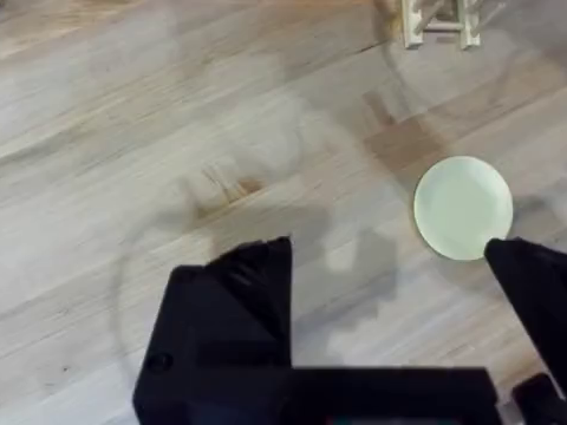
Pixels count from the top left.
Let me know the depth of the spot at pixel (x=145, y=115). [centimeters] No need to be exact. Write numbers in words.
Forty-five centimetres.
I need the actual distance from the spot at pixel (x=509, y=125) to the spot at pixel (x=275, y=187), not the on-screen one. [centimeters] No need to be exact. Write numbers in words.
Twenty-eight centimetres.
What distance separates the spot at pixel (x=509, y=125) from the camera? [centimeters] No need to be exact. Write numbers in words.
Forty-nine centimetres.
